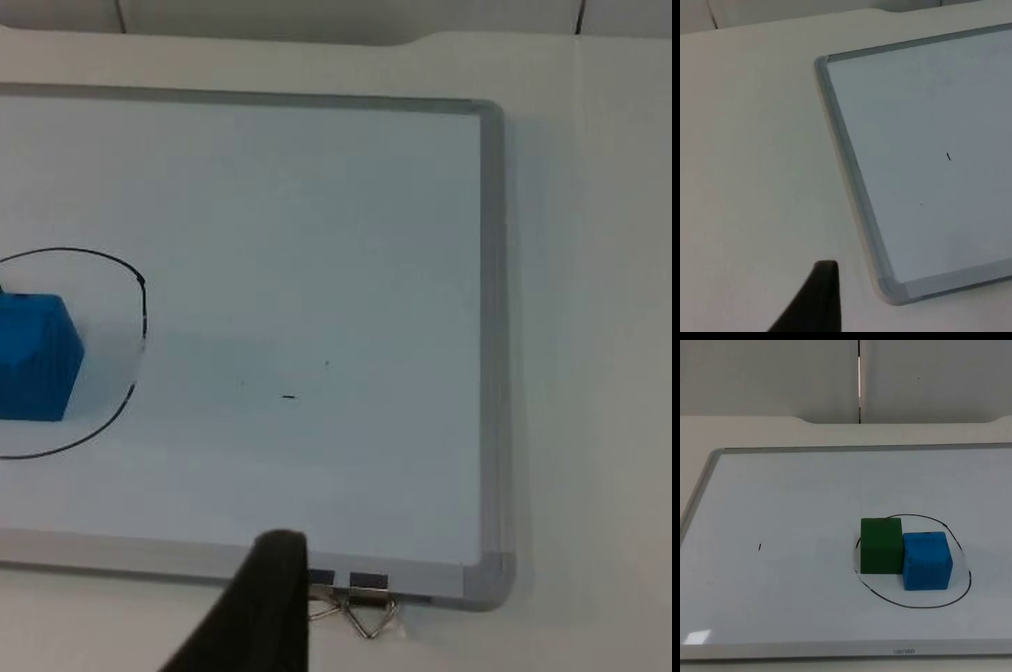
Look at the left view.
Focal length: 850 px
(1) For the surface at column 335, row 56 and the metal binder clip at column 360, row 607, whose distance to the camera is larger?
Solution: surface at column 335, row 56
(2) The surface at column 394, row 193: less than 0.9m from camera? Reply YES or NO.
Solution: YES
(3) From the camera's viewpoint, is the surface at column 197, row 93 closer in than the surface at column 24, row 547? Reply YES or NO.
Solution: NO
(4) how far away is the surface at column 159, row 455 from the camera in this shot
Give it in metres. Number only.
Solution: 0.447
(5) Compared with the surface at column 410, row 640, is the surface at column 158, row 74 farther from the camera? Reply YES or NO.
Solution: YES
